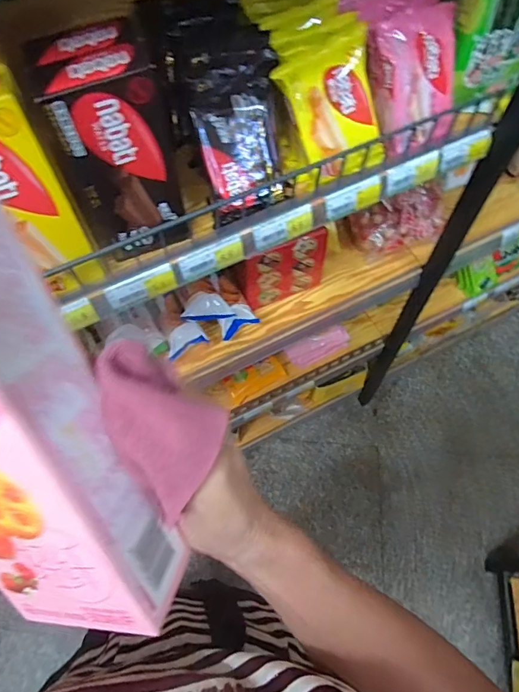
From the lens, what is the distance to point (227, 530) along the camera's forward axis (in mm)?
228

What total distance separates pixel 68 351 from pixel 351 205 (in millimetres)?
447

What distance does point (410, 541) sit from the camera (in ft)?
4.065

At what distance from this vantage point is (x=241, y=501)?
0.729ft

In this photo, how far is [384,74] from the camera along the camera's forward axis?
504mm

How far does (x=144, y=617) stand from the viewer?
0.703 feet

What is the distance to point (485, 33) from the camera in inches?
20.22

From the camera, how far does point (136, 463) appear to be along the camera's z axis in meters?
0.204

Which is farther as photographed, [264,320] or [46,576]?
[264,320]

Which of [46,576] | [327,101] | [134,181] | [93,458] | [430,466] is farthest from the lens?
[430,466]

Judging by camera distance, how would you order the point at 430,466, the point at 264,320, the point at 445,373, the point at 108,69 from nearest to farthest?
1. the point at 108,69
2. the point at 264,320
3. the point at 430,466
4. the point at 445,373

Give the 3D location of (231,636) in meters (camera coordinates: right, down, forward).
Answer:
(-0.024, 0.248, 0.360)

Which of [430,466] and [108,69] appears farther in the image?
[430,466]

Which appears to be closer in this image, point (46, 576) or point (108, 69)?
point (46, 576)

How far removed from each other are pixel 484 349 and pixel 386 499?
0.646 metres

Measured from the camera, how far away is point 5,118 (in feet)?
1.019

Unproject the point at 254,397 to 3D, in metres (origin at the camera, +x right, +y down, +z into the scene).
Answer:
(-0.014, 0.125, 1.030)

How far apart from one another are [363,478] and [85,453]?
1271 mm

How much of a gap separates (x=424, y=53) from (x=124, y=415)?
1.768 feet

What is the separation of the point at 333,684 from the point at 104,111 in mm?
420

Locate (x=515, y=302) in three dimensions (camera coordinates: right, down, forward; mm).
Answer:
(857, -143, 1463)

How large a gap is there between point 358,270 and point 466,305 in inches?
19.69

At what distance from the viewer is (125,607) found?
0.213m
